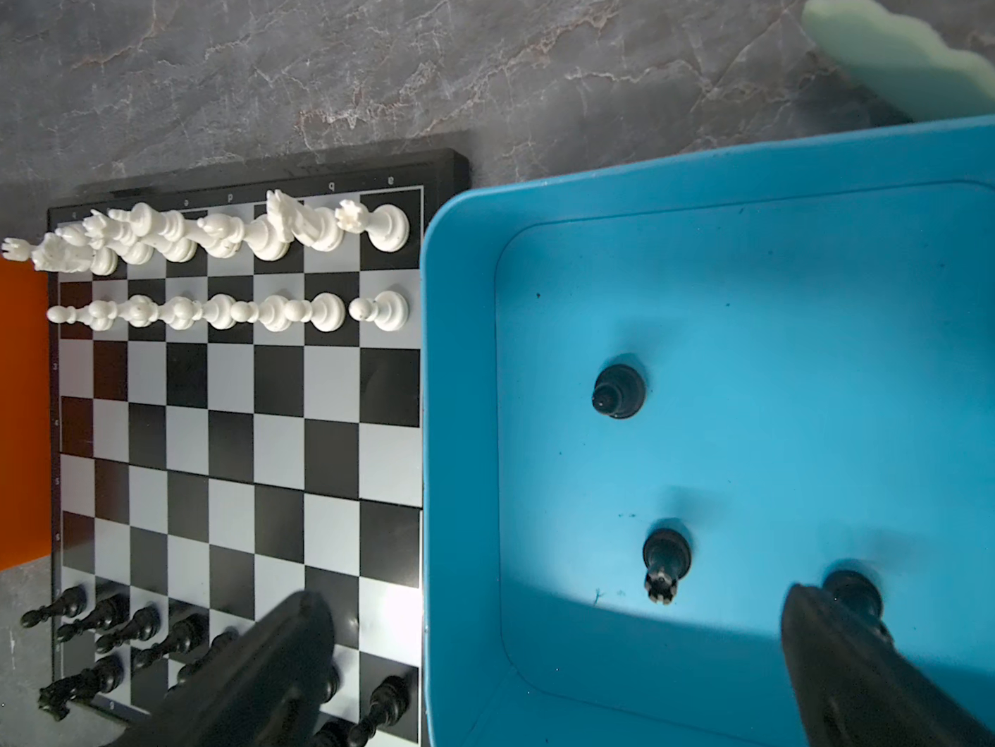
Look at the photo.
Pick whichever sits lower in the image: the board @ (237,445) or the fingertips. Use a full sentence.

In the image, the fingertips appear lower than the board @ (237,445).

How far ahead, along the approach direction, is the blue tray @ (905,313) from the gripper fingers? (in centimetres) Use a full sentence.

Along the gripper's pointing direction, the blue tray @ (905,313) lies ahead of the fingertips by 7.9 cm.

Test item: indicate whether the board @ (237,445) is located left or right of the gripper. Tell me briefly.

The board @ (237,445) is positioned to the gripper's left.

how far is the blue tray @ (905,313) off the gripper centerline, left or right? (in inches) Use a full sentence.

Seen from the wrist camera, the blue tray @ (905,313) is offset from the fingertips by 4.6 in to the right.

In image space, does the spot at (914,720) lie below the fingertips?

Yes.

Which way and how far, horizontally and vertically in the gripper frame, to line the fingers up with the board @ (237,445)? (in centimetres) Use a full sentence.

It's 15.4 cm to the left and 6.1 cm down in the gripper's frame.

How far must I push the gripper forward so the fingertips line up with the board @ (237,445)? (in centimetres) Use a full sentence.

Measured along the approach axis, the fingertips are short of the board @ (237,445) by 12.7 cm.

